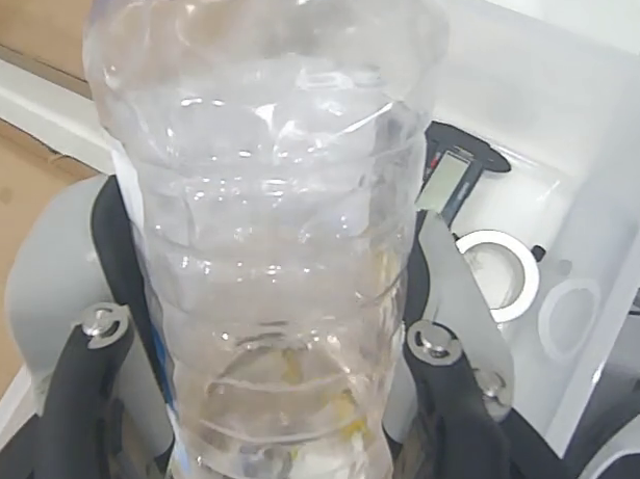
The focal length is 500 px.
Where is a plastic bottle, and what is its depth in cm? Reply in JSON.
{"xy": [260, 114], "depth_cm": 8.0}
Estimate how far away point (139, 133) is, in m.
0.084
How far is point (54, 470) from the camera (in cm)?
7.0
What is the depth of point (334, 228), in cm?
9.0
